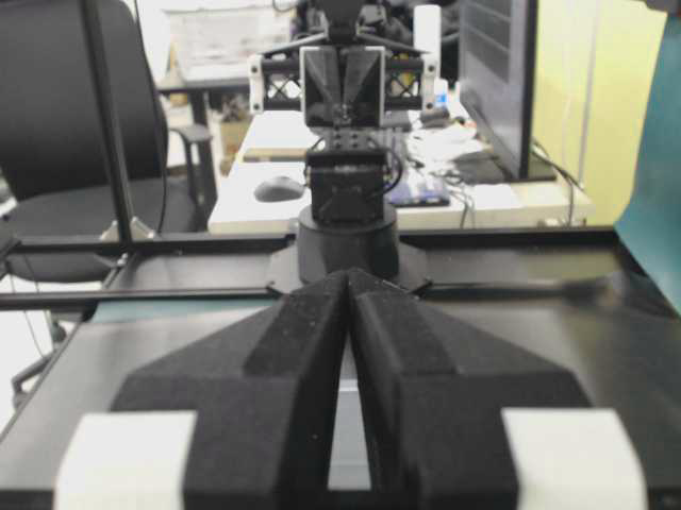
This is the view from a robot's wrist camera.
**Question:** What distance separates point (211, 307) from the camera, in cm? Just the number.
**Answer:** 78.3

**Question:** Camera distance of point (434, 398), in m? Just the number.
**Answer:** 0.081

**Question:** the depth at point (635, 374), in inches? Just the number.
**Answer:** 26.3

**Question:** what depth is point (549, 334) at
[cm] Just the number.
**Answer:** 73.0

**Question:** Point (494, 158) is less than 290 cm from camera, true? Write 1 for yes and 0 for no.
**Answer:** 1

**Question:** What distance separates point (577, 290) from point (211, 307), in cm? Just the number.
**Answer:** 42.5

